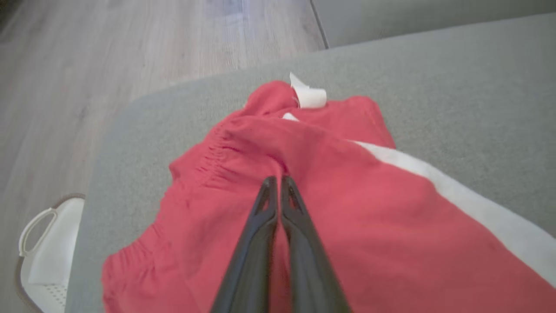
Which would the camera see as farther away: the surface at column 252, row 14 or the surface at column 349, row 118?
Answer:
The surface at column 252, row 14.
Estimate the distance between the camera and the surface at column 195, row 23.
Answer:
About 100.1 cm.
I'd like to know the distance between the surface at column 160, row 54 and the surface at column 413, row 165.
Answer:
About 113.8 cm.
